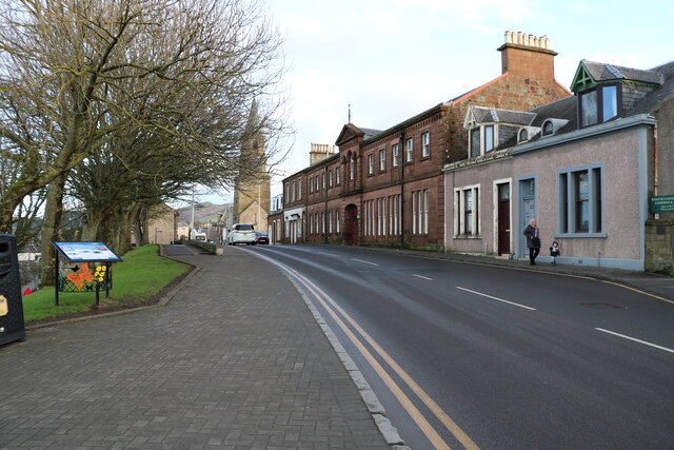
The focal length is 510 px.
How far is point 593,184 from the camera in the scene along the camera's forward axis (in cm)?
1923

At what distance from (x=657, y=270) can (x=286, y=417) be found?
1607 centimetres

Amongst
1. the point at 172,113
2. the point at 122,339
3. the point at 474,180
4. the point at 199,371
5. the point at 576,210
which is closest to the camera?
the point at 199,371

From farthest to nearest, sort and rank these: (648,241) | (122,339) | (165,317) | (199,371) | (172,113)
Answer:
(648,241) > (172,113) > (165,317) > (122,339) > (199,371)

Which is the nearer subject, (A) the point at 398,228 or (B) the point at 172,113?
(B) the point at 172,113

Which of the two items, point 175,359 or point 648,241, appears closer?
point 175,359

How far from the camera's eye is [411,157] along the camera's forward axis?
34250 millimetres

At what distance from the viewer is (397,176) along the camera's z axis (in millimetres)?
36062

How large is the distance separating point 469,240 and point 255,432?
24503 millimetres

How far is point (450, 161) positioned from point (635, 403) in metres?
26.1

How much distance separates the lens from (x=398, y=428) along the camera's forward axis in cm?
435

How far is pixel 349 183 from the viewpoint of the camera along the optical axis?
45.2m

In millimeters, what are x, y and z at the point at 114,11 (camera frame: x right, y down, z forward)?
(-4801, -4608, 10891)

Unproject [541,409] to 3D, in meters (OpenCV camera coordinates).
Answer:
(1.93, 1.74, 4.77)

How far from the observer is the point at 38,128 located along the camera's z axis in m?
14.3

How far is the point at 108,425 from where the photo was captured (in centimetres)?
434

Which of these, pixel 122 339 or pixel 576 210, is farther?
pixel 576 210

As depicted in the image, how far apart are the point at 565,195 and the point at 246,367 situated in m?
18.4

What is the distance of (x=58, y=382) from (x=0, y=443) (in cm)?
173

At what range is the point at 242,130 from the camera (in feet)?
59.2

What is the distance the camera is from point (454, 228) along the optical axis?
94.5 feet

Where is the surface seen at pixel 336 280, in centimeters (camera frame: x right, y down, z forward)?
(-2, 177, 1605)

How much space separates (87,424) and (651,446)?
15.2ft
